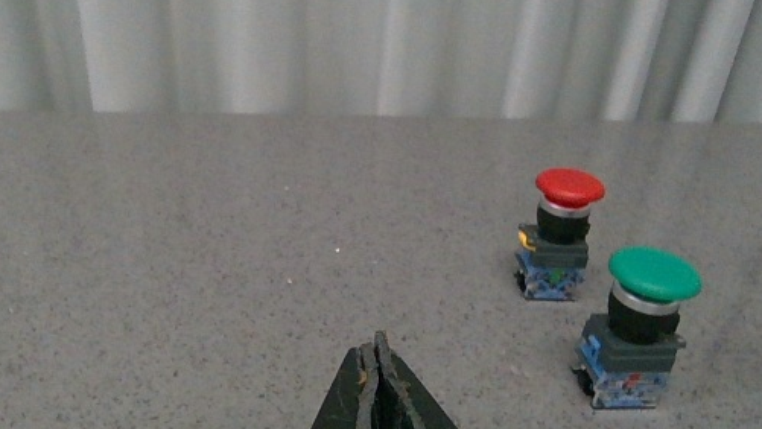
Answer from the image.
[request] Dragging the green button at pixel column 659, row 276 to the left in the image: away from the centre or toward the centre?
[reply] toward the centre
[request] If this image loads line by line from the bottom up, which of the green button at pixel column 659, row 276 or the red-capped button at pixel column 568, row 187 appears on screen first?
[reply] the green button
